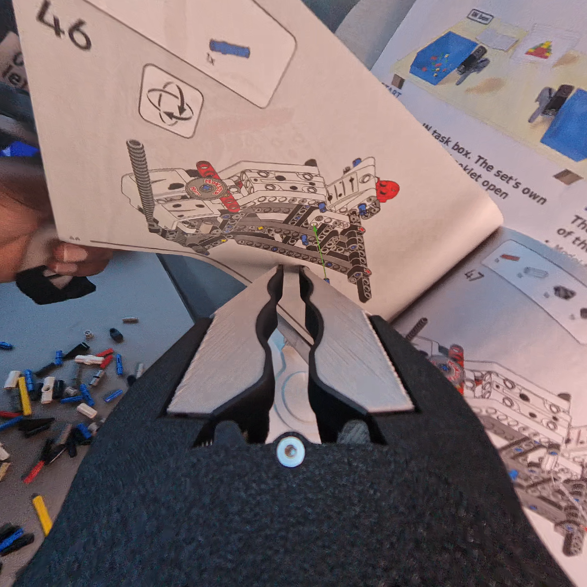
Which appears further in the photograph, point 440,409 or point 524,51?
point 524,51

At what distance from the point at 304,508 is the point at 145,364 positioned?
0.992ft

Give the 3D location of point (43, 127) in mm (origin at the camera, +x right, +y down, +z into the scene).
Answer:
(-101, -67, 100)

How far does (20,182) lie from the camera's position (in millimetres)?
131

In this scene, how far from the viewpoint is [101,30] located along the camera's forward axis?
3.30 inches

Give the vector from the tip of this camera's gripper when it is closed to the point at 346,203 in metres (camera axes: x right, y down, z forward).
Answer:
(0.027, -0.031, -0.028)

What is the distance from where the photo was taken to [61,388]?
244 millimetres

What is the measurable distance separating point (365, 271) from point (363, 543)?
0.122m

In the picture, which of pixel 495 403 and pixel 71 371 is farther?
pixel 71 371

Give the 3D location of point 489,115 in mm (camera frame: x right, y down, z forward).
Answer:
(106, -97, 134)

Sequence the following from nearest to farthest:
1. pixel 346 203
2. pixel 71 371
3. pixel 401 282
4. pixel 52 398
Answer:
pixel 346 203 < pixel 401 282 < pixel 52 398 < pixel 71 371

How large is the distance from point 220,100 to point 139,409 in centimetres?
11.4

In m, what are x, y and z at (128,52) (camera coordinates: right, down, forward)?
(-0.059, -0.086, 0.088)

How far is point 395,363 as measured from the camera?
0.077m

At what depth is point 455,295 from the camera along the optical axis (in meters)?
0.141

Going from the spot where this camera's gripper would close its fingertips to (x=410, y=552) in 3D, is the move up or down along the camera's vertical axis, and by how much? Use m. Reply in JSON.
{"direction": "down", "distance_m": 0.056}

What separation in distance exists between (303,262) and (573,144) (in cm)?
14.3

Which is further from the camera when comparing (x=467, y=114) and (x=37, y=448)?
(x=37, y=448)

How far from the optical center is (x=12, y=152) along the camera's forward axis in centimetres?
30.7

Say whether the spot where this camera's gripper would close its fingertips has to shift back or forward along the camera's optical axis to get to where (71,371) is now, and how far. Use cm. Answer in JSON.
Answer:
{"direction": "forward", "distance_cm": 10.7}

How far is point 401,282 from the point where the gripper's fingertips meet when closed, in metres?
0.066

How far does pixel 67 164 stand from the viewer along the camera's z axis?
0.108 m

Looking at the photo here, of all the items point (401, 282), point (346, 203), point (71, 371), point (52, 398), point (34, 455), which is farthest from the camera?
point (71, 371)

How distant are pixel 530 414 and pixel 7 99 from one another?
0.985ft

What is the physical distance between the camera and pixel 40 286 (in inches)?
6.69

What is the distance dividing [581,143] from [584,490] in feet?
0.550

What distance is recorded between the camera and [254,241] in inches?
5.36
